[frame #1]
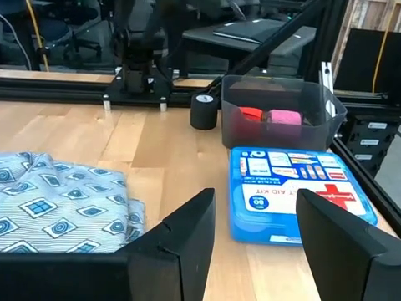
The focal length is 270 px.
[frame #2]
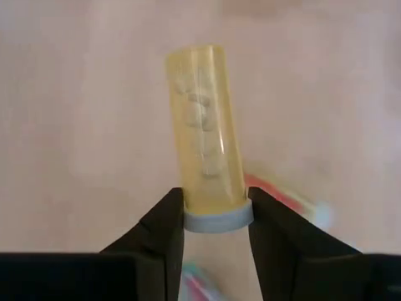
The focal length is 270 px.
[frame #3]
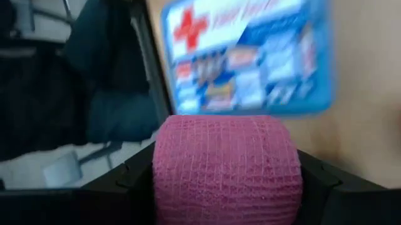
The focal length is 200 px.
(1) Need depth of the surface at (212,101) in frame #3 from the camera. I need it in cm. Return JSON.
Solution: {"estimate_cm": 19.3}
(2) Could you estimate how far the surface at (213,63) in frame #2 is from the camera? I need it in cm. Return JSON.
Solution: {"estimate_cm": 10.0}
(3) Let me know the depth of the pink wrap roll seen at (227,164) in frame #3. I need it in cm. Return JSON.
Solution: {"estimate_cm": 6.9}
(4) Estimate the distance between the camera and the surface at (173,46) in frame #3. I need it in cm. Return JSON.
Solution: {"estimate_cm": 20.7}
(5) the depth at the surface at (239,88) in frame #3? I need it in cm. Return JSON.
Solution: {"estimate_cm": 17.7}
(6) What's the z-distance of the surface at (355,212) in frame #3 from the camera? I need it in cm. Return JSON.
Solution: {"estimate_cm": 5.1}
